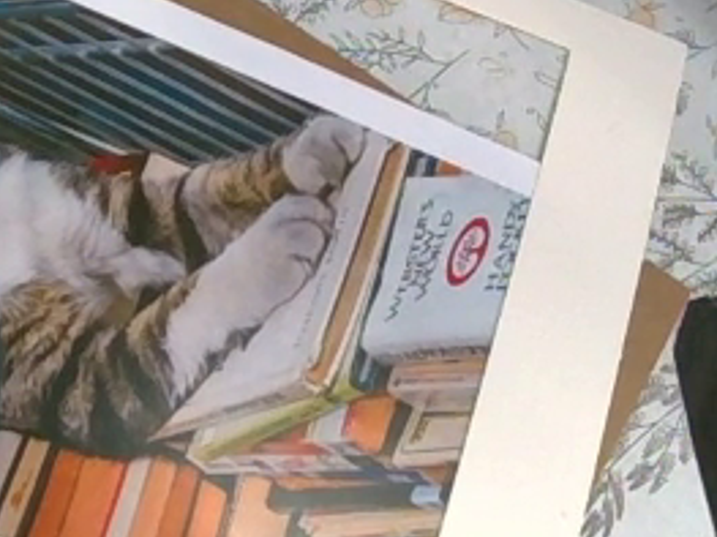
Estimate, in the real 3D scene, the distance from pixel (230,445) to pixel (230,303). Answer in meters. 0.05
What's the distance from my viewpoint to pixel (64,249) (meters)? 0.42
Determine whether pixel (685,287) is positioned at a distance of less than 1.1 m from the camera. Yes.
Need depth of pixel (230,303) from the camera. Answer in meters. 0.43
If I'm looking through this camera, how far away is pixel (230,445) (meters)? 0.42
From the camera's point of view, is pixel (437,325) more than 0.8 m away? No.
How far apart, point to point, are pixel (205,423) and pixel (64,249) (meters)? 0.08
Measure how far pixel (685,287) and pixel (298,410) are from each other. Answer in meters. 0.16
